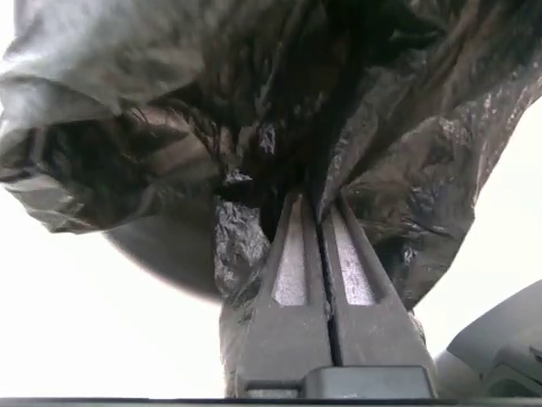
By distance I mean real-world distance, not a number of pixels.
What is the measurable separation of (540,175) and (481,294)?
0.516 feet

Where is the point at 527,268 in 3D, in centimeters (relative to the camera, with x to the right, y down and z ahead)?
(30.8, 7.8, 43.2)

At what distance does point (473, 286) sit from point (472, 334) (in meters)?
0.055

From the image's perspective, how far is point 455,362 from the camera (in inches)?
15.14

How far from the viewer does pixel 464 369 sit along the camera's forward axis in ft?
1.208

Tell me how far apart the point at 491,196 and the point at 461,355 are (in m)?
0.184

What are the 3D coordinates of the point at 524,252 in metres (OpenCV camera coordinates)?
(0.303, 0.059, 0.431)

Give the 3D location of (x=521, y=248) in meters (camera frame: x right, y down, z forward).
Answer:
(0.299, 0.053, 0.430)

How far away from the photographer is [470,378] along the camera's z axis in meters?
0.355

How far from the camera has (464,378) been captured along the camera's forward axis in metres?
0.360

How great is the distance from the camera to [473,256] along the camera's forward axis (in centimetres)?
42.5

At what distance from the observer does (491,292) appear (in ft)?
1.400

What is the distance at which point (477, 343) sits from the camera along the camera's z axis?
1.251 feet

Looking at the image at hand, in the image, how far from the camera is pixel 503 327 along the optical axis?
380mm

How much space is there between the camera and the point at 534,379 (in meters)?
0.226
